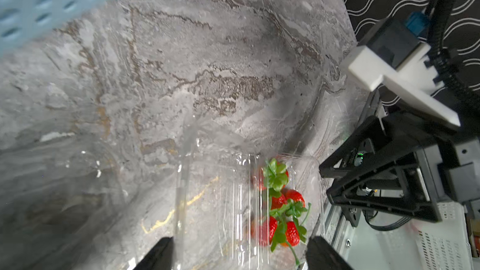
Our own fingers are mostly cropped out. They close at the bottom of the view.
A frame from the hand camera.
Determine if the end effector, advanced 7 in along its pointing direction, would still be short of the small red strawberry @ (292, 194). no
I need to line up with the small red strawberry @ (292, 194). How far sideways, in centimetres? right by 5.7 cm
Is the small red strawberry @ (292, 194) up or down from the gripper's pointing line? down
